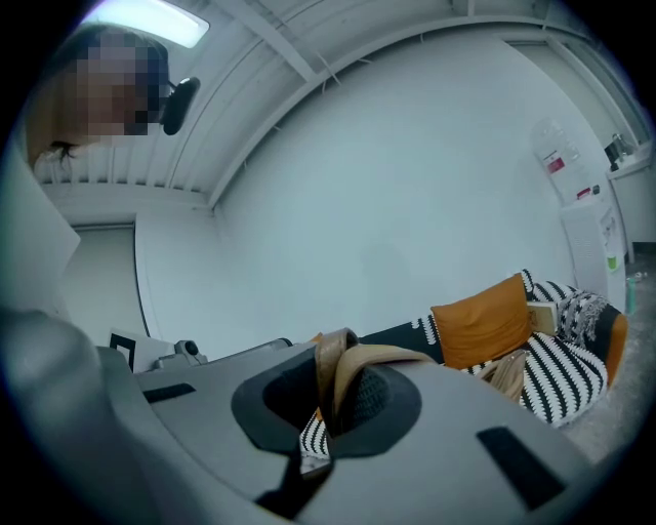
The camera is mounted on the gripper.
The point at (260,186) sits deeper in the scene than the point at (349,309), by thirty-three centimetres.
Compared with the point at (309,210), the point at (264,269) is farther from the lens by twenty-six centimetres.
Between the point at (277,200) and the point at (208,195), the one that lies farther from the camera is the point at (208,195).
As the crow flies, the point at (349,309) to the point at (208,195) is two hundred thirty centimetres.
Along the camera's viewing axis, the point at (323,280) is one hundred twenty centimetres out.
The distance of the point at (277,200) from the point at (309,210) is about thirty-nine centimetres.
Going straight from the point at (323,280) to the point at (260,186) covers one hundred nineteen centimetres.
